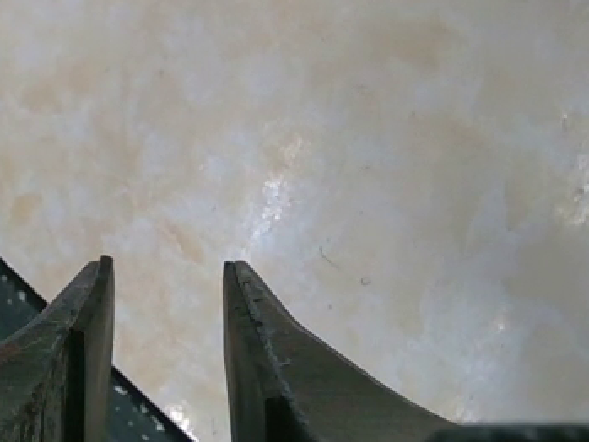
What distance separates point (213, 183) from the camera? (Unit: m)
It's about 0.274 meters away.

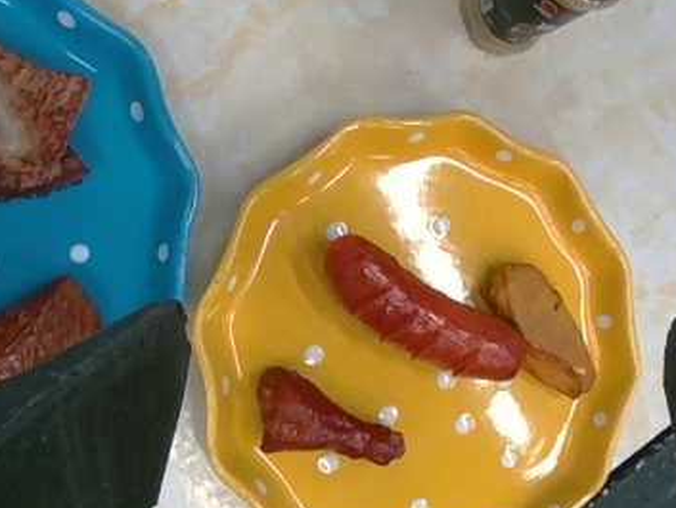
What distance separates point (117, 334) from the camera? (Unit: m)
It's about 0.129 meters away.

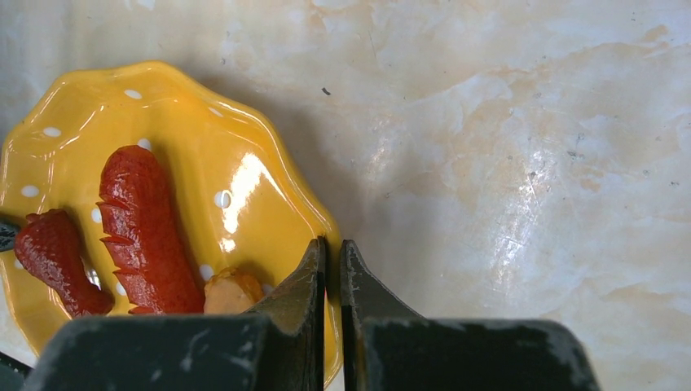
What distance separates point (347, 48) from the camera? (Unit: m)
It's about 0.146 meters away.

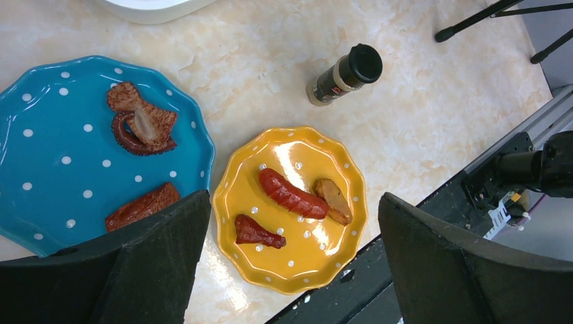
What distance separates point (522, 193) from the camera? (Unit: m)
It's about 0.529 meters away.

